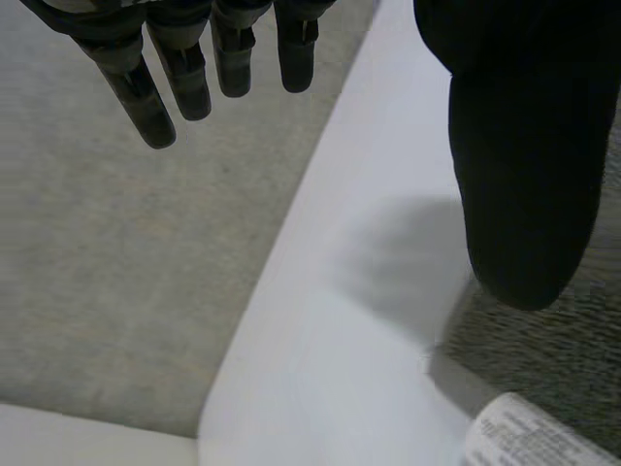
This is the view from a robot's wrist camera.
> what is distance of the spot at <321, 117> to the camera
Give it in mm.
544 mm
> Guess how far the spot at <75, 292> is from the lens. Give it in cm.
46 cm
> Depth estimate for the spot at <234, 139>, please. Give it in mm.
505 mm
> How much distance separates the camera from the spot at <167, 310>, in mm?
501 mm
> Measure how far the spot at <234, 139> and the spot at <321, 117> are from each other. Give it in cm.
13 cm
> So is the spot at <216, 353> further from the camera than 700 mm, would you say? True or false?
False
